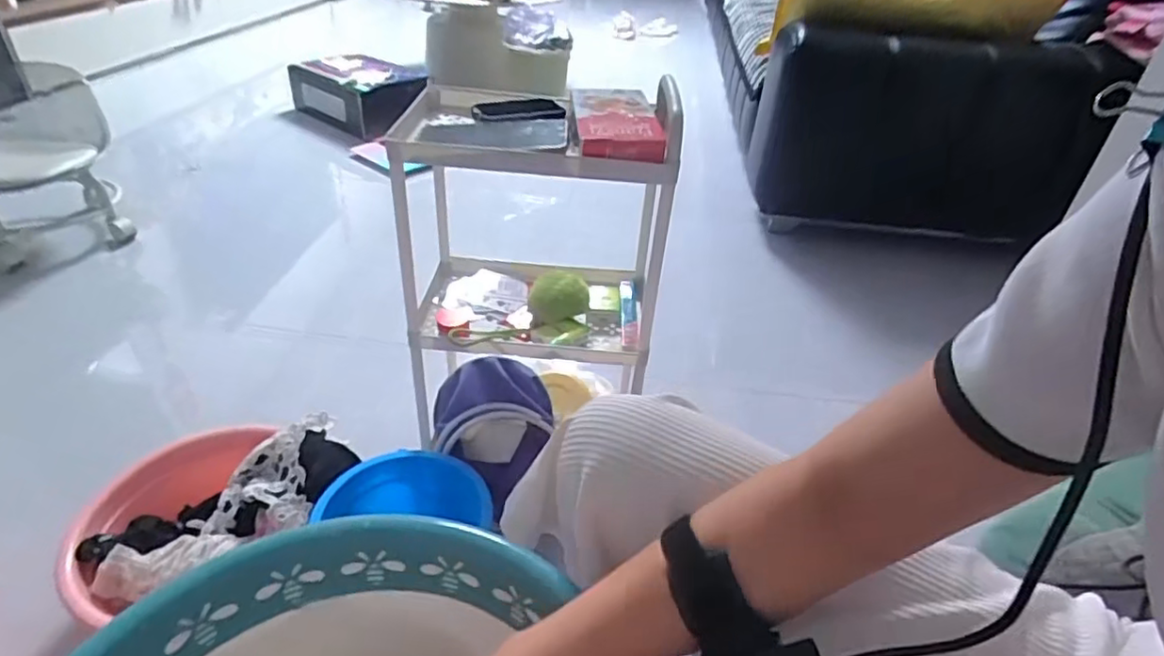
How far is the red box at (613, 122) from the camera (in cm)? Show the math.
Edges: (576, 131), (665, 131)
Actual size ≈ 10.0 cm
Size in pixels = 665 - 576 = 89 px
Focal length ≈ 640 px
Distance = focal length × actual size / size in pixels = 640 × 10.0 / 89 = 71.9 cm
